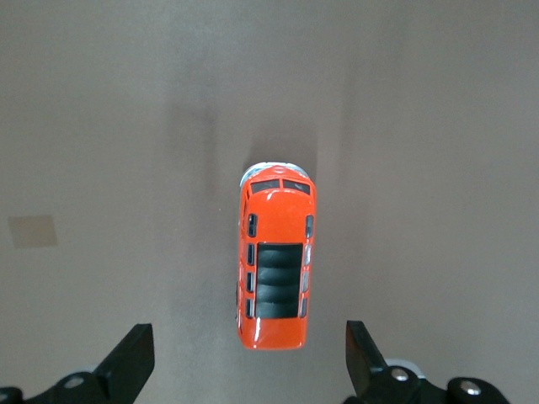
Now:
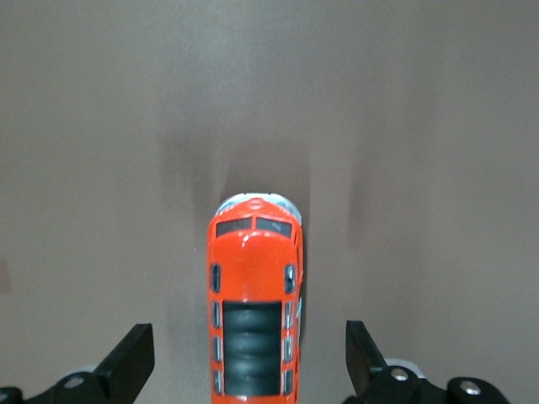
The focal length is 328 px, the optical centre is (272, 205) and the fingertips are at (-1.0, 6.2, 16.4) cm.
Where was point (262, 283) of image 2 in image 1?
[288, 229]
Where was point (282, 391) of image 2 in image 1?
[299, 314]
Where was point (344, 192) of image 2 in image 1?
[344, 163]
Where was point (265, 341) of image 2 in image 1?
[288, 274]
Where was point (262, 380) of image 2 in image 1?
[284, 305]
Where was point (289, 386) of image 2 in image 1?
[304, 311]
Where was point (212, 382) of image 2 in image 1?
[244, 309]
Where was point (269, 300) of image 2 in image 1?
[293, 242]
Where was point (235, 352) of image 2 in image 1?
[264, 283]
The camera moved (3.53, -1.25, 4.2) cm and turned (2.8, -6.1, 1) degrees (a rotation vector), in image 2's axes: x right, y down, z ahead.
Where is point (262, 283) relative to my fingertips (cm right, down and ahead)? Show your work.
Same point in image 1: (288, 229)
Lens distortion: small
With the camera's turn undone = (288, 229) rotated by (-2.8, 6.1, -1) degrees = (324, 245)
Shift in x = 324 - 262 = 62 px
Pixels from centre = 324 - 272 = 52 px
Depth = (focal length * move right - pixels from centre * move ahead) / shift = (328 * 3.53 - 52 * 4.2) / 62 = (1157.84 - 218.4) / 62 = 939.44 / 62 = 15.2 cm
Right of the camera = (x - centre x) * depth / focal length = (262 - 272) * 15.2 / 328 = -0.5 cm
Down from the camera = (y - centre y) * depth / focal length = (283 - 205) * 15.2 / 328 = 3.6 cm
From the fingertips = (right, down, depth) - fingertips = (-0.5, 3.6, 15.2) - (-1.0, 6.2, 16.4) = (0.5, -2.6, -1.2) cm
Between the fingers? no
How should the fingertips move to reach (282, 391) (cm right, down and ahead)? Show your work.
Same point in image 1: (299, 314)
Lens distortion: small
With the camera's turn undone = (299, 314) rotated by (-2.8, 6.1, -1) degrees = (338, 333)
Shift in y = 333 - 391 = -58 px
Pixels from centre = 333 - 205 = 128 px
Depth = (focal length * move down - pixels from centre * move ahead) / shift = (328 * (-1.25) - 128 * 4.2) / (-58) = (-410 - 537.6) / (-58) = -947.6 / (-58) = 16.3 cm
Right of the camera ≈ 0.5 cm
Down from the camera ≈ 9.4 cm
From the fingertips = (right, down, depth) - fingertips = (0.5, 9.4, 16.3) - (-1.0, 6.2, 16.4) = (1.5, 3.2, -0.1) cm
Between the fingers? no
